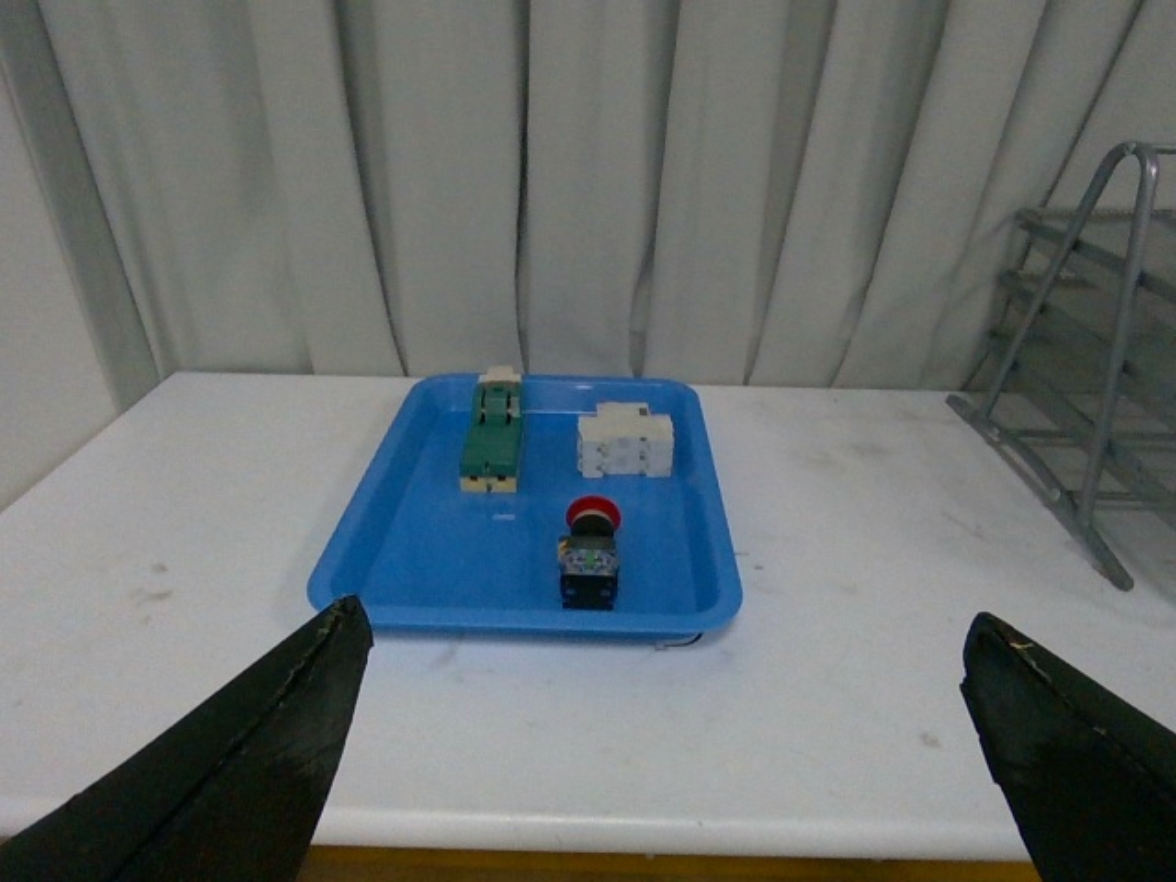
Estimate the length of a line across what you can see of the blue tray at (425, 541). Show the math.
Physical size ≈ 25.7 cm
Edge pixels: (353, 498), (724, 512)
Size in the image = √((724 − 353)² + (512 − 498)²) = 371 px
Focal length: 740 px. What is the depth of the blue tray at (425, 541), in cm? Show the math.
Depth = focal length × physical size / size in the image = 740 × 25.7 / 371 = 51.3 cm
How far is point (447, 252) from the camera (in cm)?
64.3
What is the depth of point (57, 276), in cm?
60.3
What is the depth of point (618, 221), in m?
0.628
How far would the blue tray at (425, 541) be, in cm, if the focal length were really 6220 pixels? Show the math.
Depth = focal length × physical size / size in the image = 6220 × 25.7 / 371 = 430.9 cm
